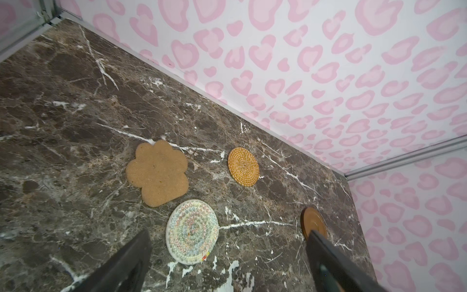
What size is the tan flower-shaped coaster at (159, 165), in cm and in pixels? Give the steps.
Real span ~ 11.9 cm
Opposite edges: (145, 143), (170, 200)
Span in pixels = sqrt((170 - 145)**2 + (200 - 143)**2) = 62 px
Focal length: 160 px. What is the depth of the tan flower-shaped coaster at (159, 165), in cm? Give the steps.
Depth = focal length * real span / span in pixels = 160 * 11.9 / 62 = 30.7 cm
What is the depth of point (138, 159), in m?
0.313
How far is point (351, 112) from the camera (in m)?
0.536
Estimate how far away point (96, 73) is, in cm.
34.4
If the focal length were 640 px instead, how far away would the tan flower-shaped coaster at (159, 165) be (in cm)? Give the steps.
Depth = focal length * real span / span in pixels = 640 * 11.9 / 62 = 122.8 cm
